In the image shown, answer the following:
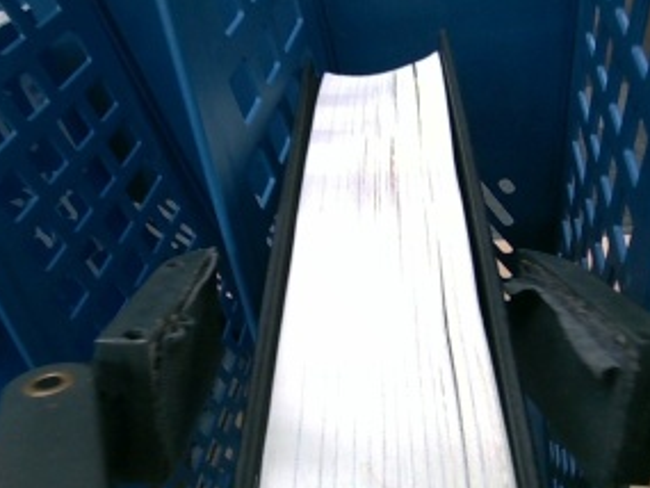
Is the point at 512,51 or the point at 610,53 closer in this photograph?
the point at 610,53

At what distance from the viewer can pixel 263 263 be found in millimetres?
110

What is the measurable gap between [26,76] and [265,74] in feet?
0.30

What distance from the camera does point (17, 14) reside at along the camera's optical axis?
15.0 cm

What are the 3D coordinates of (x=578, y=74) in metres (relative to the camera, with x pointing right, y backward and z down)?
(0.079, -0.156, -0.053)

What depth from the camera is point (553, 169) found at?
0.631 ft

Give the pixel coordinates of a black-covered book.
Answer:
(386, 320)

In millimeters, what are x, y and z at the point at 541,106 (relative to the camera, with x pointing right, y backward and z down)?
(77, -176, -49)

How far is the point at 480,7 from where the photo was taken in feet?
0.52

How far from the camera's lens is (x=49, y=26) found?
0.16 meters

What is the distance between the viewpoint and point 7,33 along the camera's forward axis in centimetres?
15.3

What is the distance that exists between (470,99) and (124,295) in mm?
150

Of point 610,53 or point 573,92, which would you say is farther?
point 573,92

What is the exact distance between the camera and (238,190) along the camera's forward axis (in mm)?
104

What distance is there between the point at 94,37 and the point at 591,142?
0.17m

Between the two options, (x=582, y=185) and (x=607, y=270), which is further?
(x=582, y=185)

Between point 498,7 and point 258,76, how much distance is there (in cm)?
8.7

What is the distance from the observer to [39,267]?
15.4cm
